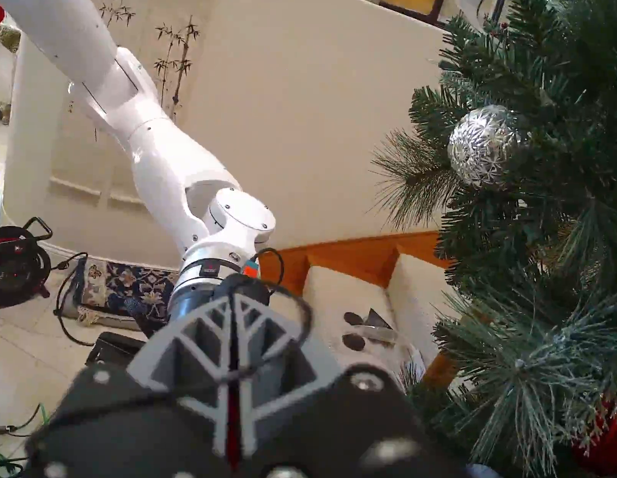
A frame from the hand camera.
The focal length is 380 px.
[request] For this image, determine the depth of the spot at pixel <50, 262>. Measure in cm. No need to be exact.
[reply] 134
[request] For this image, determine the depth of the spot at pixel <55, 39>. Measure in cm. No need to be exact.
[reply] 35
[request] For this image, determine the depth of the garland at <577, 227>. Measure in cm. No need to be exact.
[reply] 23
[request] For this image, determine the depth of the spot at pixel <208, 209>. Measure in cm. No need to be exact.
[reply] 39
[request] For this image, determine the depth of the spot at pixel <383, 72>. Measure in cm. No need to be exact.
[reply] 154
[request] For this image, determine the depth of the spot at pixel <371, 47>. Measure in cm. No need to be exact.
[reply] 149
